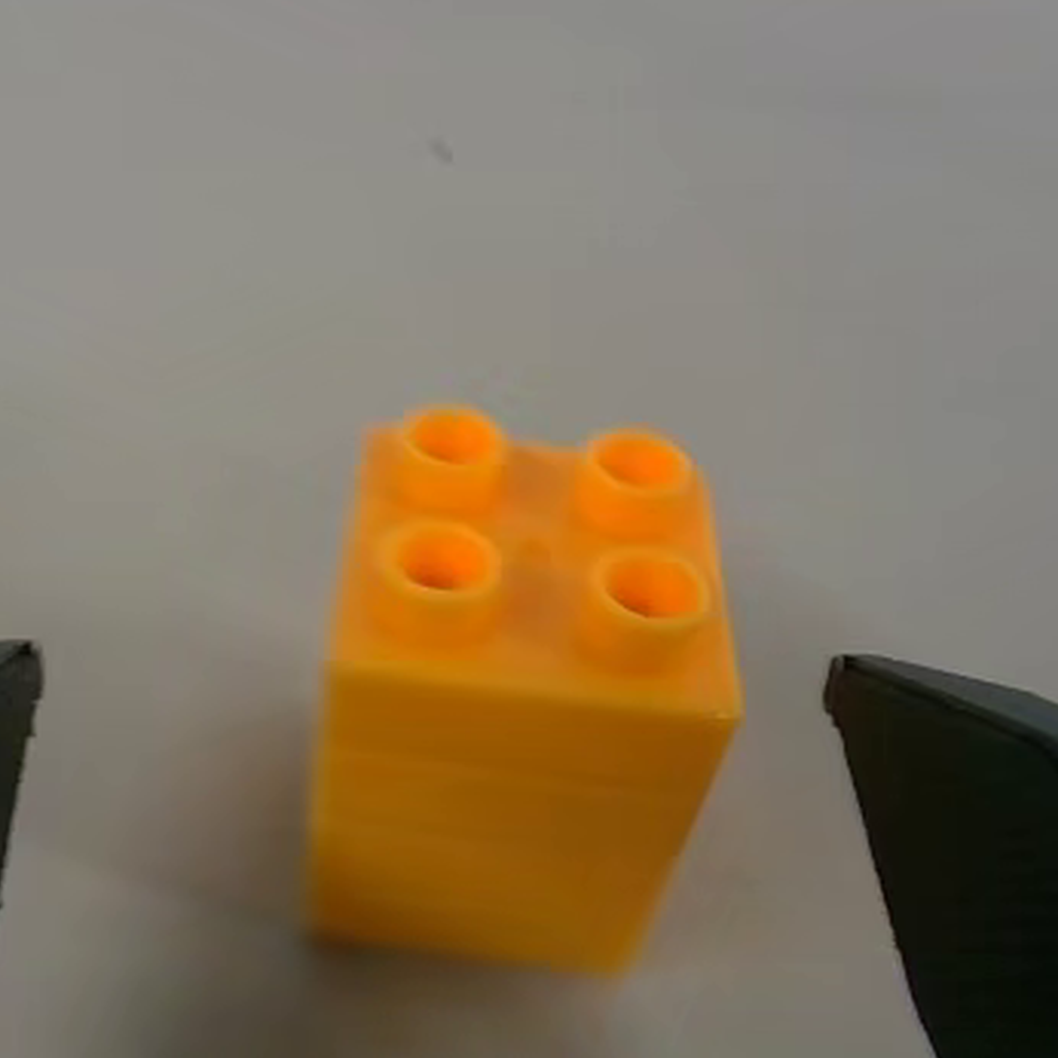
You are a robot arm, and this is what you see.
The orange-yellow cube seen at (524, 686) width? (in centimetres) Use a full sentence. For the orange-yellow cube seen at (524, 686), the width is 3.5 centimetres.
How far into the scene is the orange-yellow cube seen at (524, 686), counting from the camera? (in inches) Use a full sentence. In this image, the depth of the orange-yellow cube seen at (524, 686) is roughly 3.9 inches.
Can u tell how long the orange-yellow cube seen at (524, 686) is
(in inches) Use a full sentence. The true length of the orange-yellow cube seen at (524, 686), not its pixel size, is 2.1 inches.
